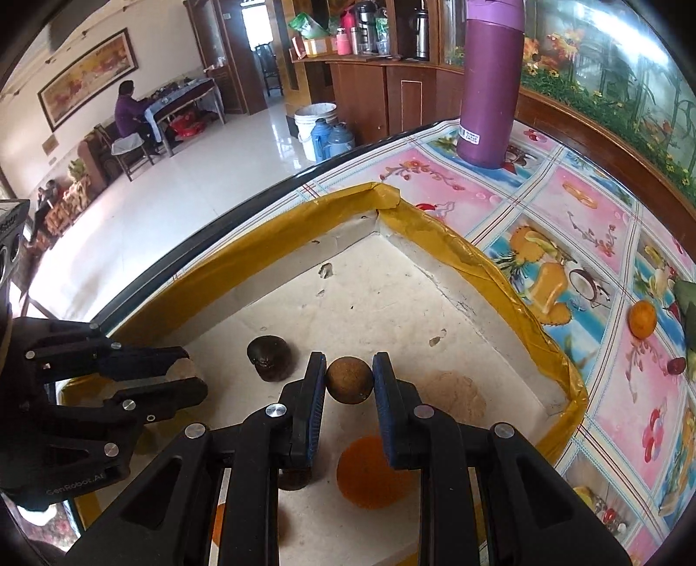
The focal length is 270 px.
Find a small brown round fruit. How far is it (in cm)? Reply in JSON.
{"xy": [349, 376], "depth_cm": 10.8}
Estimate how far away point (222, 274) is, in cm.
14.9
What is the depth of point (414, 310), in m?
0.159
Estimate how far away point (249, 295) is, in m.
0.170
